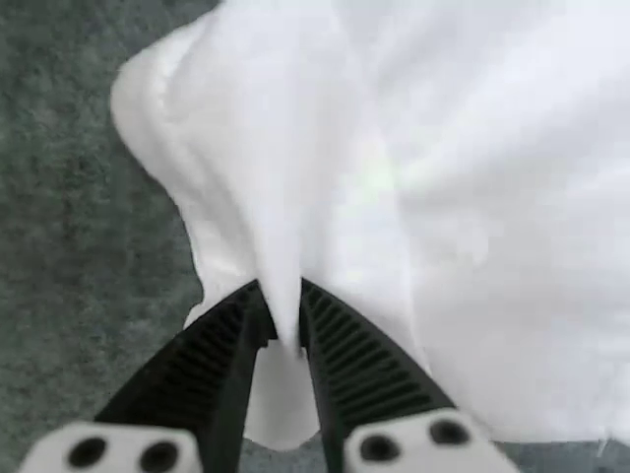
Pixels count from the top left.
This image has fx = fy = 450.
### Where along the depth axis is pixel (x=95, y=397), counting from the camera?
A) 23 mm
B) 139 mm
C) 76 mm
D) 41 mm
B

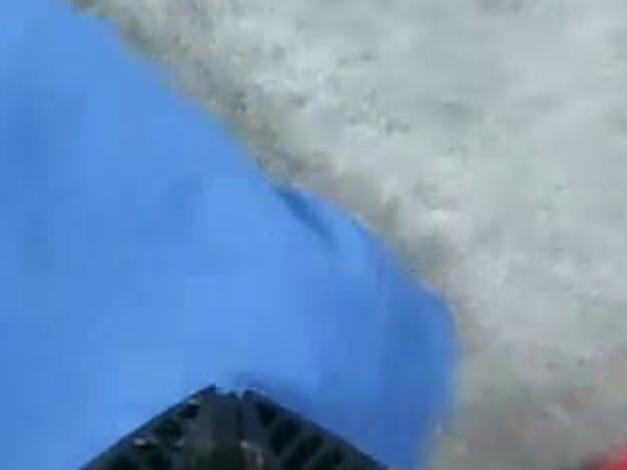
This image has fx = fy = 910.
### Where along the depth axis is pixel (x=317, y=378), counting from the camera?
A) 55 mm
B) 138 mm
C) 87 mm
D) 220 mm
B

